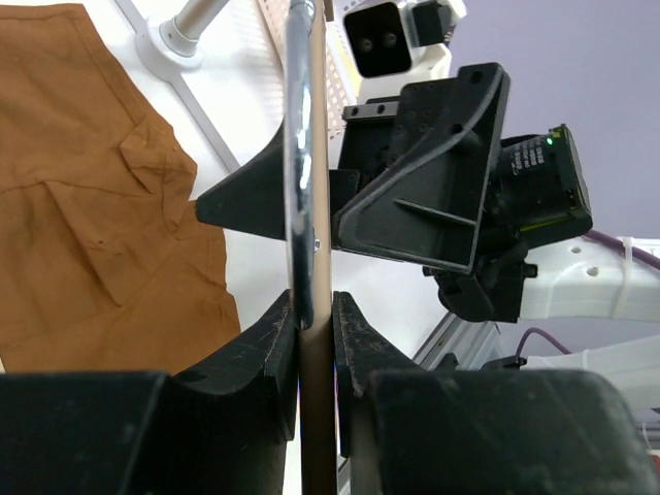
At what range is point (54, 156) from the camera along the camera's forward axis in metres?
0.291

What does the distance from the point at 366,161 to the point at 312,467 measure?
18.4cm

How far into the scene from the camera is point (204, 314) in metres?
0.342

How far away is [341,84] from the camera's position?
0.429 metres

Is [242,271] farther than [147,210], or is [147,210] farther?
[242,271]

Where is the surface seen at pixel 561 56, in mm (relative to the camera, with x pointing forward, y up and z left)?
(596, 294, -341)

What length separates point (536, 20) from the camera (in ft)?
1.966

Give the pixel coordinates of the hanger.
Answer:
(318,186)

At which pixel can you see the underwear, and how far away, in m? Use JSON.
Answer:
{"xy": [83, 207], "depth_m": 0.295}

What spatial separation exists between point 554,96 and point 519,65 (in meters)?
0.073

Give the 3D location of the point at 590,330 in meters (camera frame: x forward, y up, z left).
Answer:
(0.694, -0.134, -0.447)

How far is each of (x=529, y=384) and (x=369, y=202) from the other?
5.05 inches

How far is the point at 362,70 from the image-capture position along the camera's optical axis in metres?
0.265

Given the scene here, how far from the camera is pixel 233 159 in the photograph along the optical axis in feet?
1.316

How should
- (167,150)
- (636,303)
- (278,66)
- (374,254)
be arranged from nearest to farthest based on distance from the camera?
(374,254) < (636,303) < (167,150) < (278,66)

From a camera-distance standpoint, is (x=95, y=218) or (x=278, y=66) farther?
(x=278, y=66)

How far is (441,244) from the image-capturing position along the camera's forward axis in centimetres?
19.3

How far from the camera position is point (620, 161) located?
23.39 inches

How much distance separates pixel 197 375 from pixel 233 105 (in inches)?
16.45
